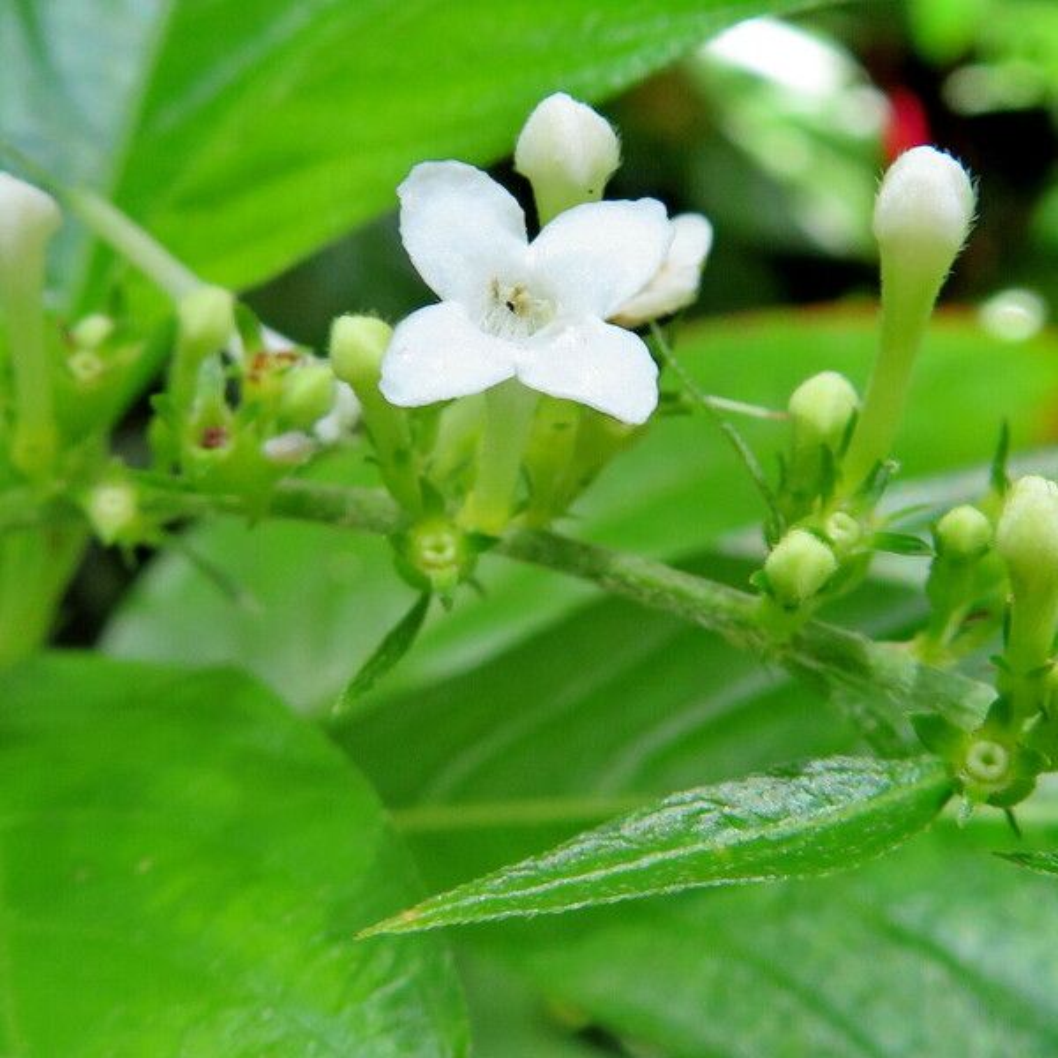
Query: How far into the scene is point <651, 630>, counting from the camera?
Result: About 17.6 centimeters.
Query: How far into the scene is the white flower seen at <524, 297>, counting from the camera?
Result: About 12.7 centimeters.
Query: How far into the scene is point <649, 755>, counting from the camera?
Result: About 17.0 centimeters.
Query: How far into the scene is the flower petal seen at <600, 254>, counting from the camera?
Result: About 12.3 centimeters.
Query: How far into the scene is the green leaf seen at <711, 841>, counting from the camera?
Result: About 10.9 centimeters.
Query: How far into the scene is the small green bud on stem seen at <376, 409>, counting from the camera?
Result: About 13.1 centimeters.
